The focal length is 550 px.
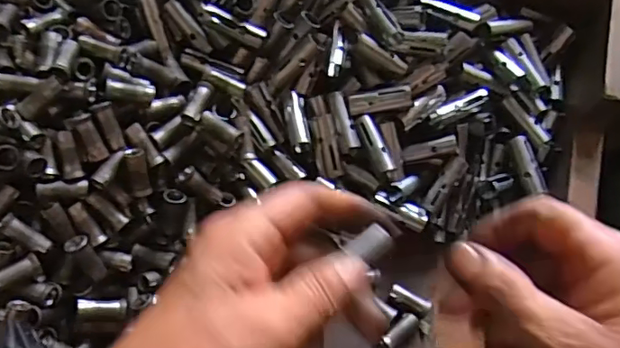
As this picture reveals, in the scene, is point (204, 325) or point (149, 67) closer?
point (204, 325)

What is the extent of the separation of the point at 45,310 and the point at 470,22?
0.289m

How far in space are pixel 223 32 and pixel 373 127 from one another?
0.340 ft

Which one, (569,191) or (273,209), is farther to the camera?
(569,191)

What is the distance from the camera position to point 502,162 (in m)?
0.350

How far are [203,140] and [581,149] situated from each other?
21.9 cm

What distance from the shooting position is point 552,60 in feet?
1.184

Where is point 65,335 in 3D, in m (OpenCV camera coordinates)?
(-0.129, 0.085, 0.283)

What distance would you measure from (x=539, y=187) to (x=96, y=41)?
0.866 ft

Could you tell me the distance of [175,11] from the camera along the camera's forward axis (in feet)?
1.036

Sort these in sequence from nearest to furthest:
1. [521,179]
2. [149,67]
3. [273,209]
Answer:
1. [273,209]
2. [149,67]
3. [521,179]

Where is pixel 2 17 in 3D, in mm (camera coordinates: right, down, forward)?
(-165, -84, 288)

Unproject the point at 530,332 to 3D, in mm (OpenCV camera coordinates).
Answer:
(87, 63, 221)

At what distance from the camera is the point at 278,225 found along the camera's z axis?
0.226 metres

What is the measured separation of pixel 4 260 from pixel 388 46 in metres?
0.241

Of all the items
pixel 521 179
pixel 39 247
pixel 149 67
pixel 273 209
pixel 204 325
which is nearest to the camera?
pixel 204 325

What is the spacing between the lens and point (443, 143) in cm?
33.4

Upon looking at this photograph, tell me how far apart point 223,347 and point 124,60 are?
17.5 cm

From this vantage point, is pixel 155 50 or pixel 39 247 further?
pixel 155 50

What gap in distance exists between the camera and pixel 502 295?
231mm

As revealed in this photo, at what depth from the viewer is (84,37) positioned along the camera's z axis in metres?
0.286

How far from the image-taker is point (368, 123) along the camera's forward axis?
0.326m

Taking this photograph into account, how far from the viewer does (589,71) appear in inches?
13.03
